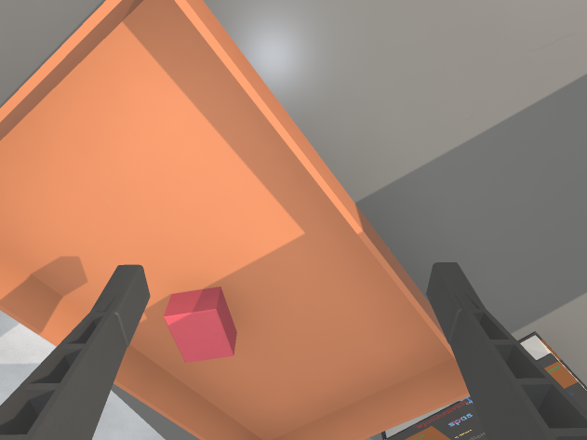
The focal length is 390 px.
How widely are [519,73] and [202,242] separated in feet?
0.554

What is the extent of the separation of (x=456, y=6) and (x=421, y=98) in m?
0.037

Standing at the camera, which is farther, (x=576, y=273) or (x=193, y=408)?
(x=193, y=408)

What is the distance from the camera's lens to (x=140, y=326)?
0.237 m

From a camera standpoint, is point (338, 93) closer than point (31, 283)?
Yes

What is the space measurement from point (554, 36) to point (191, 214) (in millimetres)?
180

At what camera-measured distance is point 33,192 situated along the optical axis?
190mm

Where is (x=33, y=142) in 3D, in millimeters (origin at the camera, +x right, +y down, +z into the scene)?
(-118, -35, 177)

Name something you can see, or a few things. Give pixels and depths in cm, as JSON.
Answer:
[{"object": "block", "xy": [201, 325], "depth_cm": 21.1}, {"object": "tray", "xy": [205, 216], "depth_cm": 19.9}]

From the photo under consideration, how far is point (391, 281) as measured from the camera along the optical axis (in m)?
0.224

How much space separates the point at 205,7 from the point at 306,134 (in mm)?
66

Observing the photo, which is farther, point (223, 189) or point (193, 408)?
point (193, 408)

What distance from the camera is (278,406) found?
0.281m

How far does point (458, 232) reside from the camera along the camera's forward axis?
211mm

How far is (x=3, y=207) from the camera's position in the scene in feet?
0.636

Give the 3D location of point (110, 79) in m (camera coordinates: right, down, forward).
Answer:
(-0.077, -0.059, 0.164)

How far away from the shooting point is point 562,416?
0.097 m

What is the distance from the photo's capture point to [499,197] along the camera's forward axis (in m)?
0.201
